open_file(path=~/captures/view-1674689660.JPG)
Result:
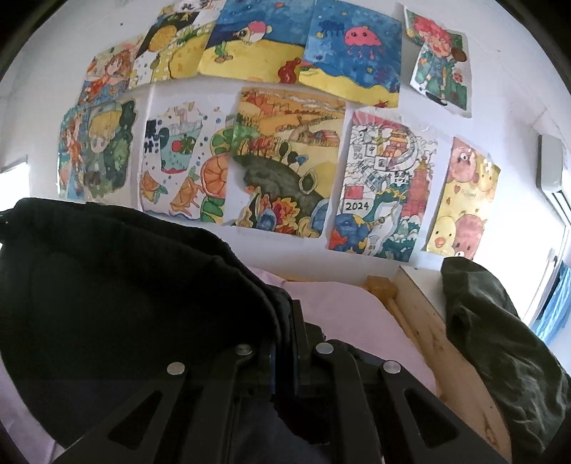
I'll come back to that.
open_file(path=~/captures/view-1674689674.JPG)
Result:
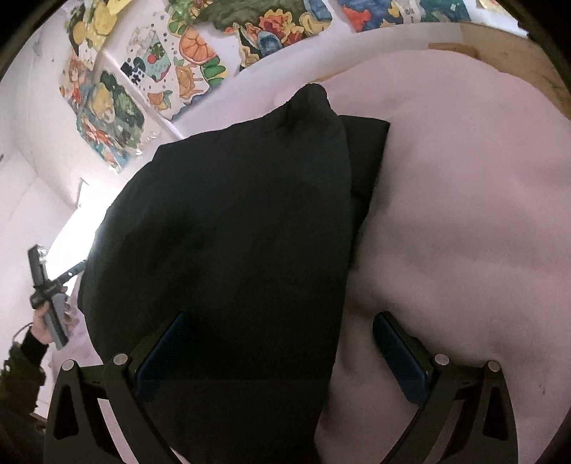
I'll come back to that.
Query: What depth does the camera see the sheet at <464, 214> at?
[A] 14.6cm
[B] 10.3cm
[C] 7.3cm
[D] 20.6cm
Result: [C] 7.3cm
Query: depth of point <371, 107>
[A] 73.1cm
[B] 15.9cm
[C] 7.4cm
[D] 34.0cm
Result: [B] 15.9cm
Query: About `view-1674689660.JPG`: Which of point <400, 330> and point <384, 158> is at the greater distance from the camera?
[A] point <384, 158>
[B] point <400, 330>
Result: [A] point <384, 158>
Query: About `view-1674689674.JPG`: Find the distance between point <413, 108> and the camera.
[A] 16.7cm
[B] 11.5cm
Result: [B] 11.5cm
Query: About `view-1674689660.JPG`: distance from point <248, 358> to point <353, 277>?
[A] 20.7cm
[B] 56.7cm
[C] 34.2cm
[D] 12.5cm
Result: [B] 56.7cm
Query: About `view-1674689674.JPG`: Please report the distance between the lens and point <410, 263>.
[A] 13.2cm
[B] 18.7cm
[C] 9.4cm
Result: [C] 9.4cm
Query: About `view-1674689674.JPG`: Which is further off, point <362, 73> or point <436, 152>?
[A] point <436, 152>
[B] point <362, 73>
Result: [B] point <362, 73>
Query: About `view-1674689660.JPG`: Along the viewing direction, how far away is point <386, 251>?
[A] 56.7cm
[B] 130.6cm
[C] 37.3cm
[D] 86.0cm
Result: [A] 56.7cm
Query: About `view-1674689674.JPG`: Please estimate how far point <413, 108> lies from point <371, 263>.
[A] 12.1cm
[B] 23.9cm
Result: [A] 12.1cm
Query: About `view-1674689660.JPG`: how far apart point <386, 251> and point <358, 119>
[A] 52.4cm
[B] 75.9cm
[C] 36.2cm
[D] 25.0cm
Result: [C] 36.2cm
